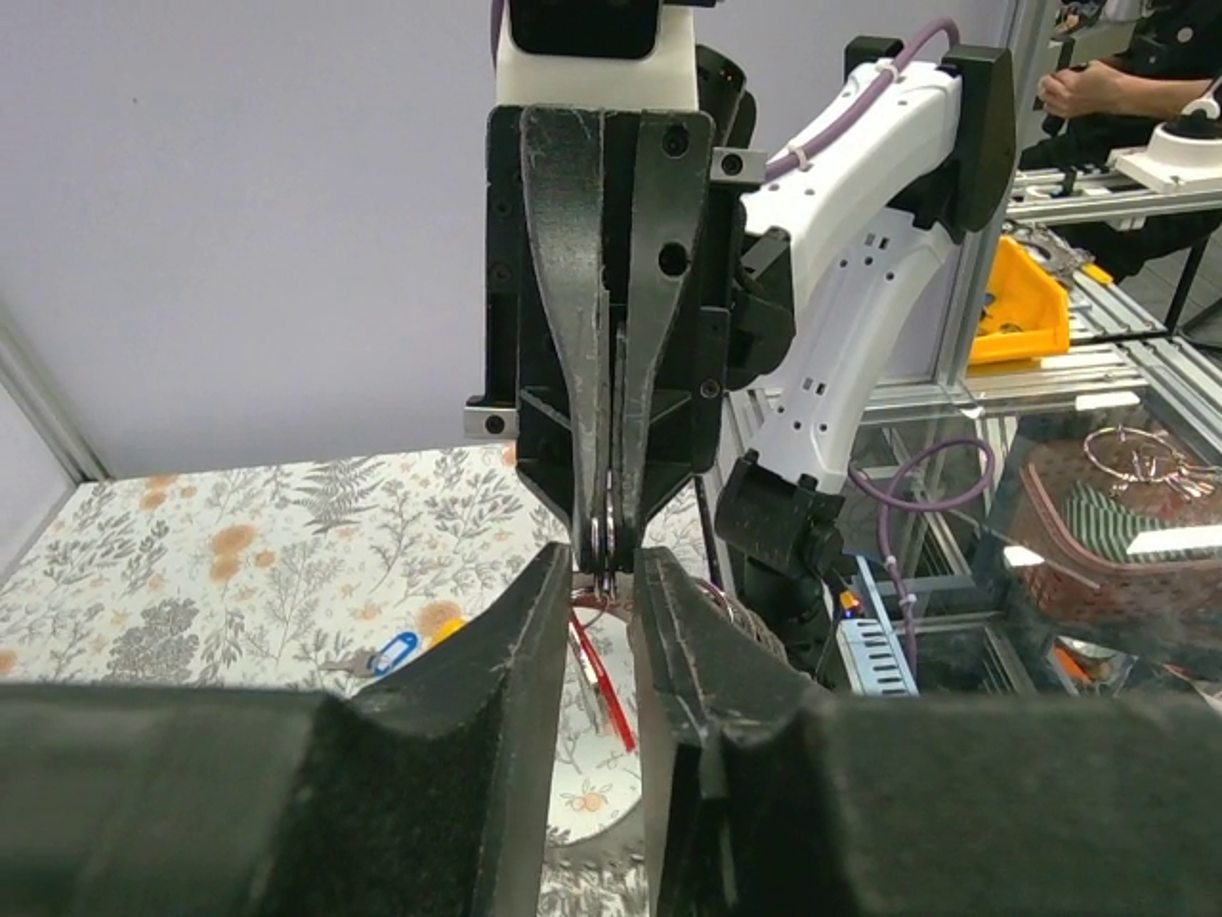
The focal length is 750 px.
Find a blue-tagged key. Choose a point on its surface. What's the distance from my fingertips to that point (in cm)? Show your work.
Where the fingertips would meet: at (596, 561), depth ~ 14.9 cm
Blue-tagged key: at (392, 648), depth ~ 63.4 cm
Ahead = object depth - fingertip depth = 63.4 - 14.9 = 48.5 cm
Right of the fingertips ~ -18.7 cm
Down from the fingertips ~ 13.5 cm
Straight-line distance = sqrt(ahead**2 + right**2 + down**2) = sqrt(48.5**2 + (-18.7)**2 + 13.5**2) = 53.7 cm
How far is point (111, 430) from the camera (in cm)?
86.8
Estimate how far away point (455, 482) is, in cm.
79.5
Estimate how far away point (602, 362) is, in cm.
17.0
